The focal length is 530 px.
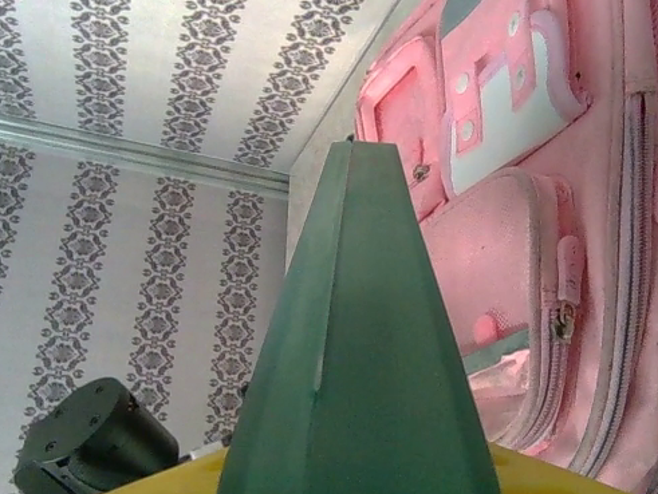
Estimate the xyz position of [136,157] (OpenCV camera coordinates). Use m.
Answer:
(-0.347, -0.162, 0.965)

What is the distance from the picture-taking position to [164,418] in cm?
84.7

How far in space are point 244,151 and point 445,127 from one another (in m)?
0.680

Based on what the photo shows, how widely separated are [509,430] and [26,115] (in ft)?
3.075

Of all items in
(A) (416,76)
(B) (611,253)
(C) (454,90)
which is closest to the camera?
(B) (611,253)

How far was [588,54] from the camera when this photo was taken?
0.243 meters

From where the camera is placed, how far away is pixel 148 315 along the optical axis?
89.5cm

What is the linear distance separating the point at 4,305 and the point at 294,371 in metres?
0.906

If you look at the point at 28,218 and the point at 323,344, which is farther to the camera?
the point at 28,218

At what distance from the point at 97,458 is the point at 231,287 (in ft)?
2.271

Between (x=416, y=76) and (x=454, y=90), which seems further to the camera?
(x=416, y=76)

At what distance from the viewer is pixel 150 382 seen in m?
0.860

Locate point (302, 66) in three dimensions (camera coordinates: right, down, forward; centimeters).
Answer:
(-3.8, -26.0, 76.8)

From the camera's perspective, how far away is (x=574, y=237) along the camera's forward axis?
0.747ft

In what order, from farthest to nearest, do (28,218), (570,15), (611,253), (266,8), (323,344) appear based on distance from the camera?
(28,218) → (266,8) → (570,15) → (611,253) → (323,344)

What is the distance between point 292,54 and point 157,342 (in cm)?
51.0

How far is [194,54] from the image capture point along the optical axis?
0.757 meters

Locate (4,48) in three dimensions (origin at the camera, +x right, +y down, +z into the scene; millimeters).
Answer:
(-456, -279, 759)

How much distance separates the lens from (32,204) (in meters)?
0.887

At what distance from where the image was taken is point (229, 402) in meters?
0.894

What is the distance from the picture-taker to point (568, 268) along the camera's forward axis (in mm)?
222

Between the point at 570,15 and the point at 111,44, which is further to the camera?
the point at 111,44

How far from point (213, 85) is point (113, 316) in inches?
16.08
